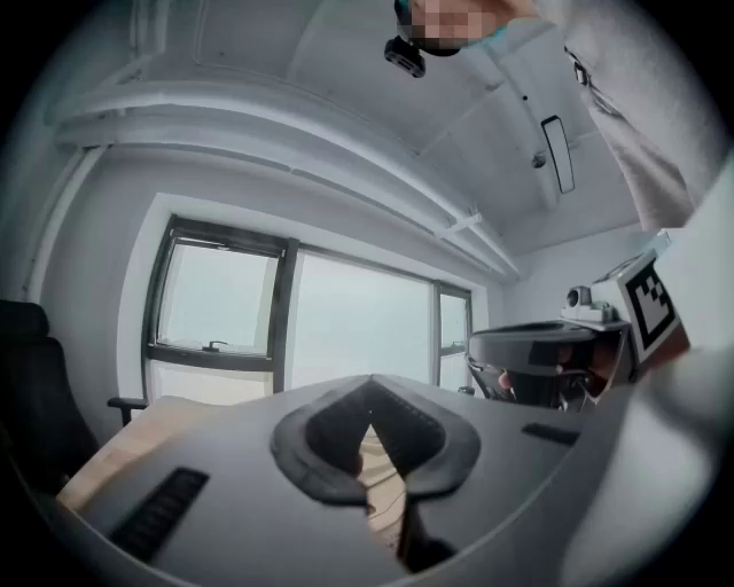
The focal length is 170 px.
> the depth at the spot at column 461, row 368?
The depth is 2.233 m.
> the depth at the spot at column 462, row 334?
The depth is 2.364 m.
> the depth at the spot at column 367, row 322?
The depth is 1.548 m.
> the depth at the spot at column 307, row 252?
The depth is 1.312 m.
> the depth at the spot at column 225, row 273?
The depth is 1.005 m.
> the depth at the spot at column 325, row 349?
The depth is 1.310 m.
